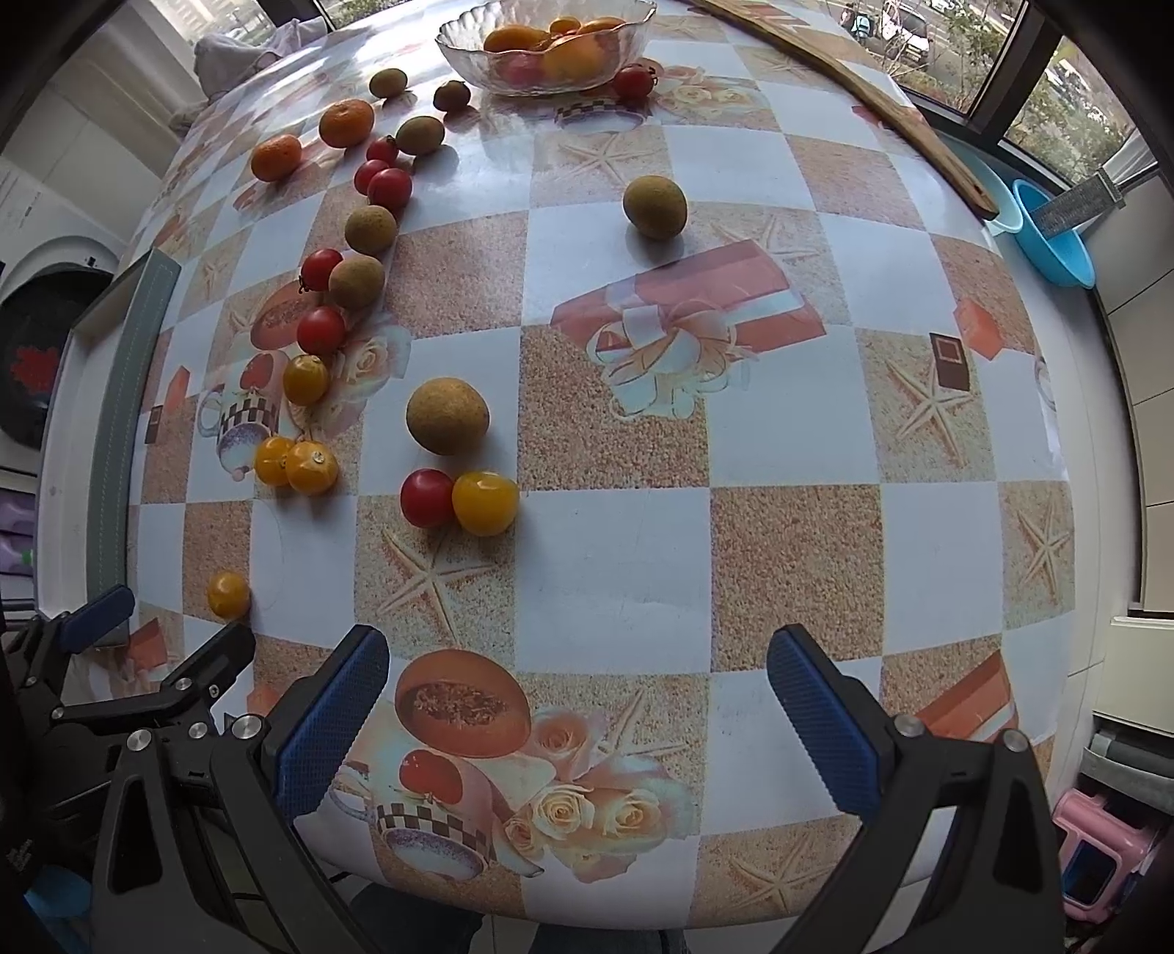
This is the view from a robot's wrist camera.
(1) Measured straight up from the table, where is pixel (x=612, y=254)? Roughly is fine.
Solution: Its height is 0mm.
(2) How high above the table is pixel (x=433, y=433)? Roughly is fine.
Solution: Its height is 19mm.
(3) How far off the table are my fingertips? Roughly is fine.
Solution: The tips are 18mm up.
